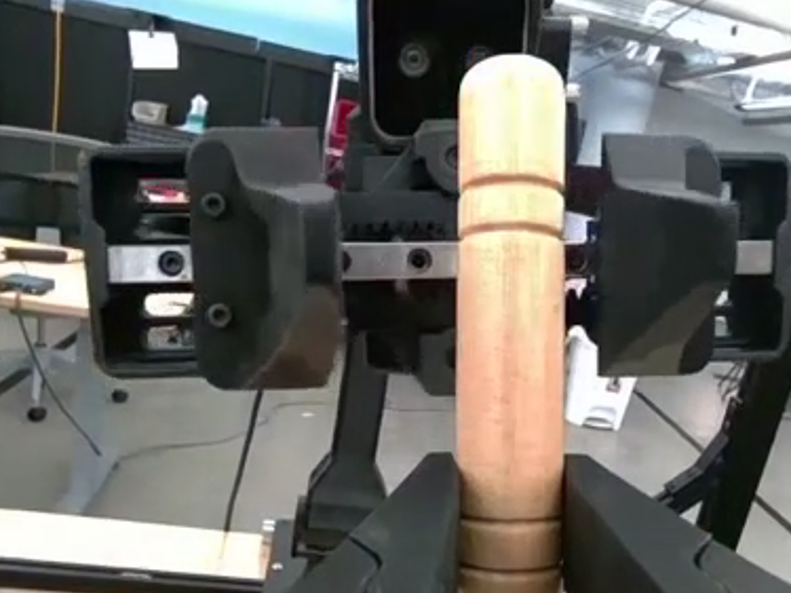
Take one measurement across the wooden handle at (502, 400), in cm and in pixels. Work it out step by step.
Actual size ≈ 1.5 cm
Endpoints: (456, 400), (562, 400)
Size in the image = 562 - 456 = 106 px
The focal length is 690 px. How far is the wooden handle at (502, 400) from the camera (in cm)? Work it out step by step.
Distance from the camera = focal length * actual size / size in the image = 690 * 1.5 / 106 = 9.8 cm
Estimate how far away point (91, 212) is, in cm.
16.7
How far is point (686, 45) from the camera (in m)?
5.025
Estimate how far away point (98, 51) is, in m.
4.297
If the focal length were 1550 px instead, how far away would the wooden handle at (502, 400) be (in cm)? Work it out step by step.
Distance from the camera = focal length * actual size / size in the image = 1550 * 1.5 / 106 = 21.9 cm
